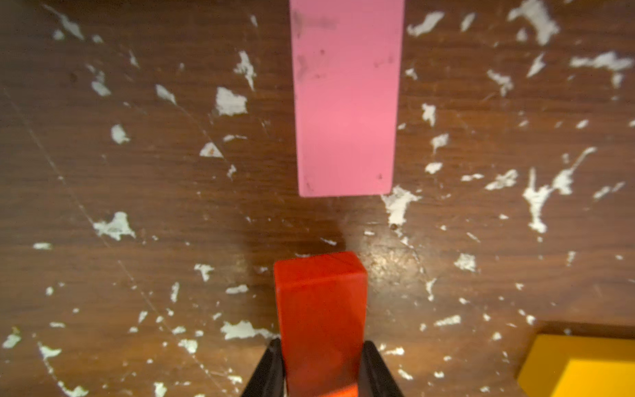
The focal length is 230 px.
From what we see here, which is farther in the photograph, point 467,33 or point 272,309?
point 272,309

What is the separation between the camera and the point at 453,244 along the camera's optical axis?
9.4 cm

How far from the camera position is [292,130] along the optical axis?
7.9cm

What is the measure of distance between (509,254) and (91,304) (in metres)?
0.172

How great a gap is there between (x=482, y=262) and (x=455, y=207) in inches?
1.12

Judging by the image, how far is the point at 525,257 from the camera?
0.320 feet

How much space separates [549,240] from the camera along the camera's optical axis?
96 mm

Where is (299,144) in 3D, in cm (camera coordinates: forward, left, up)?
(6.6, 0.5, 1.4)

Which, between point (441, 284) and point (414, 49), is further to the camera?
point (441, 284)

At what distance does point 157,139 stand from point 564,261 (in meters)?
0.168

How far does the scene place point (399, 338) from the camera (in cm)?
10.4

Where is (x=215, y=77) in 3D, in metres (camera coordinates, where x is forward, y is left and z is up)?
(0.074, 0.032, 0.035)

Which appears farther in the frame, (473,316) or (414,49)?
(473,316)

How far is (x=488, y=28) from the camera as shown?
0.246ft

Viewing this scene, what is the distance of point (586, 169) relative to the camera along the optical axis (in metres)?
0.089

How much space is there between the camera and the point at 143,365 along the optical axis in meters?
0.099

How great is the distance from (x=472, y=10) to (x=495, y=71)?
0.019 metres

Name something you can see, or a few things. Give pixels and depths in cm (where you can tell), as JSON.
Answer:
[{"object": "glossy red block", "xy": [320, 301], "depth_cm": 7.3}, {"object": "matte pink block", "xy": [345, 97]}]
